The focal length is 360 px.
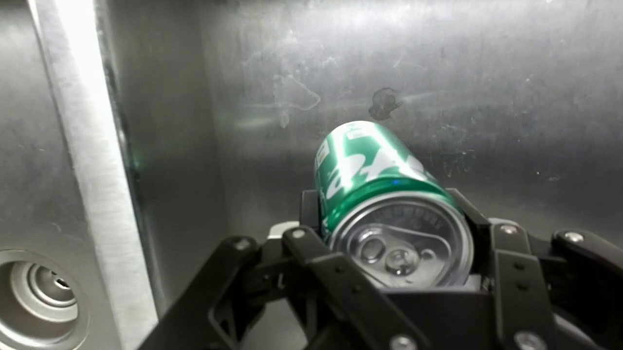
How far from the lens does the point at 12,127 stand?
0.275 m

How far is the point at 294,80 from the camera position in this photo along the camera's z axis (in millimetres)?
255

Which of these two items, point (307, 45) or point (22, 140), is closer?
point (307, 45)

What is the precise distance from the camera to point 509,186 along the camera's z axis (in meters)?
0.274

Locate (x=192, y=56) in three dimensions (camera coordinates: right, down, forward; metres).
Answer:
(-0.079, -0.075, 0.230)

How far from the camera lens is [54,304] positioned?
357 millimetres

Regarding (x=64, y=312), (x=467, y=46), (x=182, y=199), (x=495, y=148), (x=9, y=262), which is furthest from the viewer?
(x=64, y=312)

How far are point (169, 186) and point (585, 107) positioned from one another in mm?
282

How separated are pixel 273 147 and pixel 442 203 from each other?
0.532 ft

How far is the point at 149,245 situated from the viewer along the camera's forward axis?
0.162 m

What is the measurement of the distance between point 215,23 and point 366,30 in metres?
0.104

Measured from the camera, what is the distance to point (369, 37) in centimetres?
24.5

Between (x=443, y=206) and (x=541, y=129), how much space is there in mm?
179

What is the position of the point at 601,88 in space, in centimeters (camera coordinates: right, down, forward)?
(20.1, -5.8, 24.8)

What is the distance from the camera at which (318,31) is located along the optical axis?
0.245 m

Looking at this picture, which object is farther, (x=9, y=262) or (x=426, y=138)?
(x=9, y=262)

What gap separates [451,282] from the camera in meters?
0.141

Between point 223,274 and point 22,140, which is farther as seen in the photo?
point 22,140

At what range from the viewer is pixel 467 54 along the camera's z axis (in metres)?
0.246

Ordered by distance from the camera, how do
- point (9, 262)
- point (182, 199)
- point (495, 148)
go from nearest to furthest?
point (182, 199), point (495, 148), point (9, 262)

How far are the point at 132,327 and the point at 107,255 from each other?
0.129 feet

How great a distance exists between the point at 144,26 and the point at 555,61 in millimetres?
258

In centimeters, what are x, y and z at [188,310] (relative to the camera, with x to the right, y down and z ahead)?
(-3.1, 3.5, 8.8)
